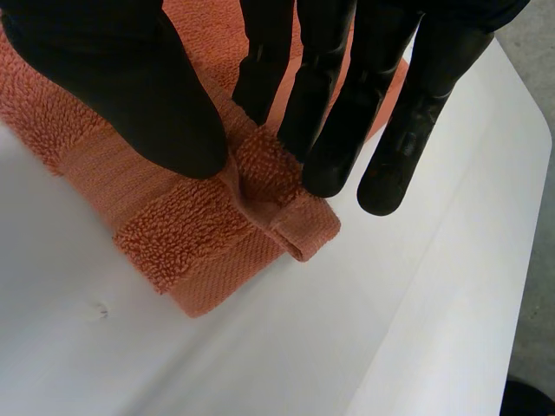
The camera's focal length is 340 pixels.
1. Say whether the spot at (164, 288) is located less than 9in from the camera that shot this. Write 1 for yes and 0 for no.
1
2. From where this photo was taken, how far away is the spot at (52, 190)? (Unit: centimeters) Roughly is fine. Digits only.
14
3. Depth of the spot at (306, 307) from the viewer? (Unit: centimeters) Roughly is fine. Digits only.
18
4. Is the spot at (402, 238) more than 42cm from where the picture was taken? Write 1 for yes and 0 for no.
0
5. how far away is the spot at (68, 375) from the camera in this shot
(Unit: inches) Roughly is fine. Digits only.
5
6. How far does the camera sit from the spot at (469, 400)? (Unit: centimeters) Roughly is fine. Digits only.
23
